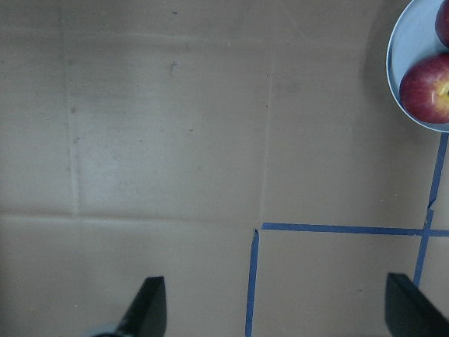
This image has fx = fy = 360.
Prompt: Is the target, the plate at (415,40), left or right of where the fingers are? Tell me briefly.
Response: right

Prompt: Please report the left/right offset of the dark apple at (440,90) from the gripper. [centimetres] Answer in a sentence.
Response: My estimate is 19.2 centimeters to the right.

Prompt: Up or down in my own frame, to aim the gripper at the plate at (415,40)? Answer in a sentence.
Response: Go up.

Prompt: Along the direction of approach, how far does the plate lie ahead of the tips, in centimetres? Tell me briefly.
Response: Close to 29.0 centimeters.

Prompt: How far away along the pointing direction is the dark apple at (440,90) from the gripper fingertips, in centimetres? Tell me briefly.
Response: Approximately 23.8 centimeters.

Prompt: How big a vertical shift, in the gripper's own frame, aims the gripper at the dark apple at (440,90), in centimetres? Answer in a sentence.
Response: The dark apple at (440,90) is 10.2 centimeters up.

